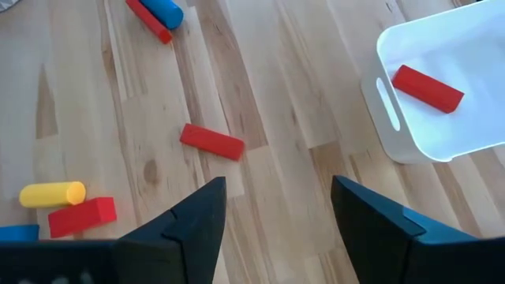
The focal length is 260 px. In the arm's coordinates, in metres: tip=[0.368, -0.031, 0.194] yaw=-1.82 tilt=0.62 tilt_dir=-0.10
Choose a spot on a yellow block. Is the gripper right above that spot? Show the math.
Yellow block: pixel (41, 196)
Going straight down, the gripper lands at: (284, 201)
Error right in the picture ≈ -0.284 m
Error up in the picture ≈ 0.004 m
Picture right, in the arm's axes = (cos(yaw), sin(yaw)) = (cos(-1.82), sin(-1.82)) = (-0.247, -0.969)
Picture up, in the arm's axes = (-sin(yaw), cos(yaw)) = (0.969, -0.247)
Move = error right · picture right + error up · picture up = -0.284 · (-0.247, -0.969) + 0.004 · (0.969, -0.247) = (0.074, 0.274) m
Target = tip + move = (0.368, -0.031) + (0.074, 0.274) = (0.442, 0.243) m
Length of the move = √(0.074² + 0.274²) = 0.284 m
Lined up (within 0.02 m)? 0.284 ≥ 0.02, so no
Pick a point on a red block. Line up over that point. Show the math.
Red block: pixel (428, 90)
Going straight down, the gripper lands at: (284, 201)
Error right in the picture ≈ 0.174 m
Error up in the picture ≈ 0.128 m
Picture right, in the arm's axes = (cos(yaw), sin(yaw)) = (cos(-1.82), sin(-1.82)) = (-0.247, -0.969)
Picture up, in the arm's axes = (-sin(yaw), cos(yaw)) = (0.969, -0.247)
Move = error right · picture right + error up · picture up = 0.174 · (-0.247, -0.969) + 0.128 · (0.969, -0.247) = (0.081, -0.200) m
Target = tip + move = (0.368, -0.031) + (0.081, -0.200) = (0.449, -0.231) m
Length of the move = √(0.081² + (-0.200)²) = 0.216 m
Lined up already (within 0.02 m)? 0.216 ≥ 0.02, so no
